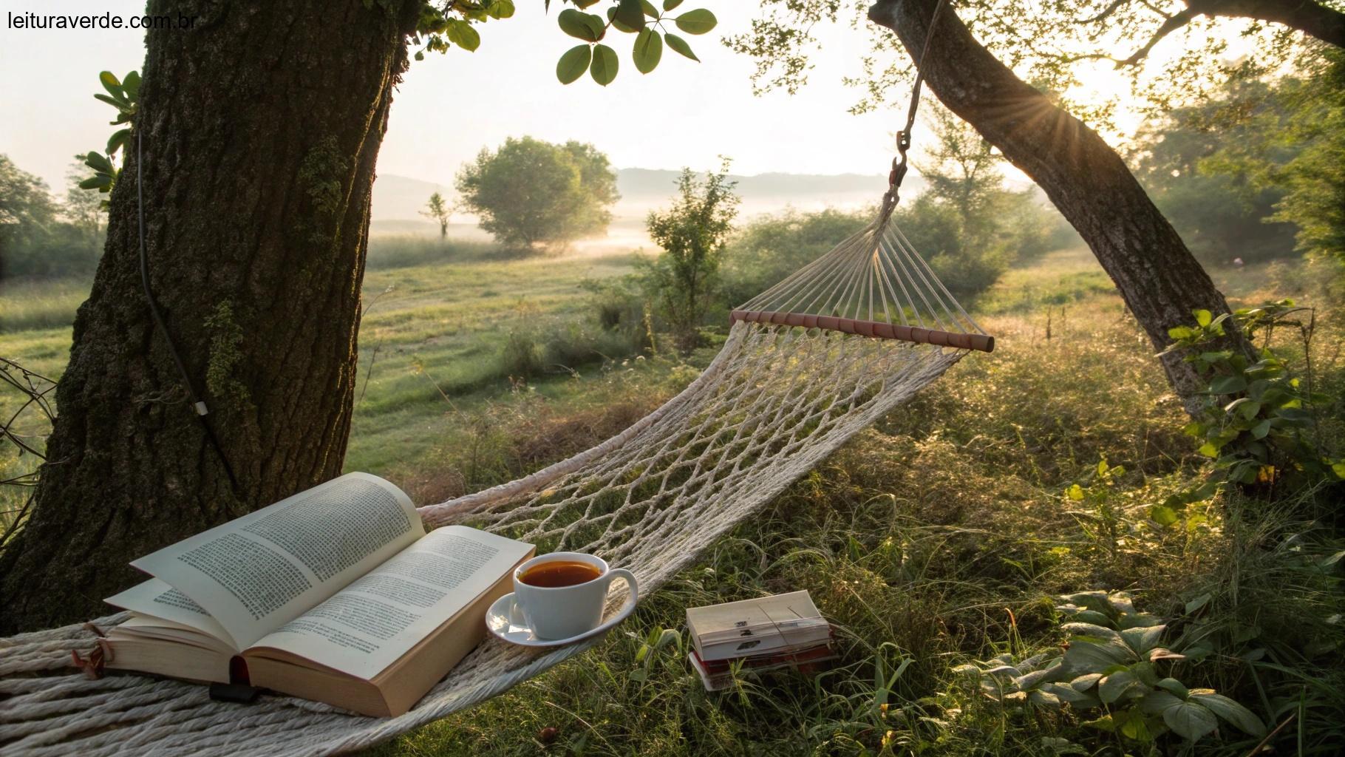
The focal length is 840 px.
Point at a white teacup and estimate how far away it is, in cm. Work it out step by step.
Position in the image: (567, 599)
Opposite edges: (519, 608), (634, 581)
Size in pixels = √((634 - 519)² + (608 - 581)²) = 118 px
Physical size ≈ 10.9 cm
Depth = focal length · physical size / size in pixels = 840 · 10.9 / 118 = 77.6 cm
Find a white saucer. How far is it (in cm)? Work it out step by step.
Position in the image: (522, 633)
Opposite edges: (485, 623), (624, 619)
Size in pixels = √((624 - 485)² + (623 - 619)²) = 139 px
Physical size ≈ 13.6 cm
Depth = focal length · physical size / size in pixels = 840 · 13.6 / 139 = 82.2 cm
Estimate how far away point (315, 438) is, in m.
1.084
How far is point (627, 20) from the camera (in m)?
0.658
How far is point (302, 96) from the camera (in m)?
0.992
